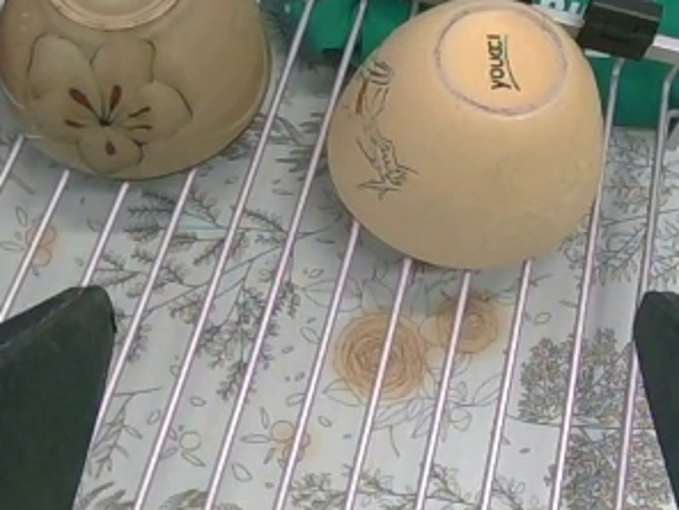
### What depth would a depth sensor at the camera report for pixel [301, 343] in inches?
approximately 15.1 inches

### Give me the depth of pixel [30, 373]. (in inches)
approximately 4.7 inches

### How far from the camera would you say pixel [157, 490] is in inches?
approximately 14.1 inches

